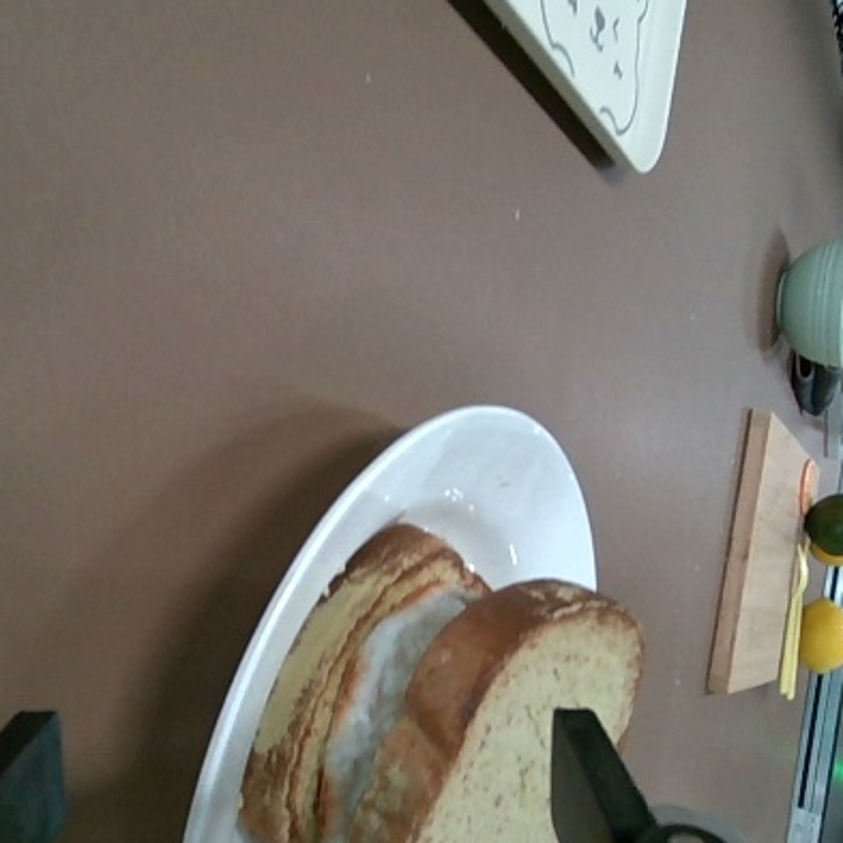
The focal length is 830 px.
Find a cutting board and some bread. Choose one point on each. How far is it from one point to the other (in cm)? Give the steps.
Cutting board: at (766, 530), depth ≈ 73.0 cm
Bread: at (404, 573), depth ≈ 23.9 cm
Offset across the image ≈ 35.0 cm
Depth offset = 73.0 - 23.9 = 49.1 cm
Straight-line distance = √(offset across the image² + depth offset²) = √(35.0² + 49.1²) = 60.3 cm
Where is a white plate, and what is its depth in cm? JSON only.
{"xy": [479, 477], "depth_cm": 27.4}
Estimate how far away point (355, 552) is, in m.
0.237
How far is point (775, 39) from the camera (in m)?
0.642
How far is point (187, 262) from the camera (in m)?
0.195
